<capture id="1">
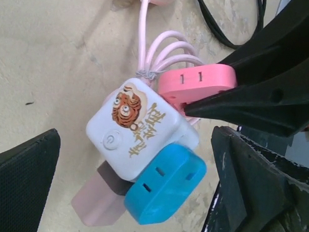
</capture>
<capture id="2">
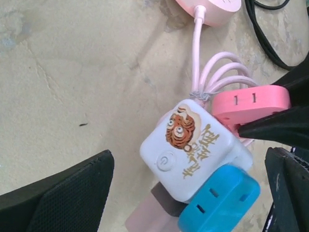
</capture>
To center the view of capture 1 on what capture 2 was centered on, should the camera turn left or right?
left
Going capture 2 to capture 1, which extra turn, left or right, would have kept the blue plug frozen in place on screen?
left
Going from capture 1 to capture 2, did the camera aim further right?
no
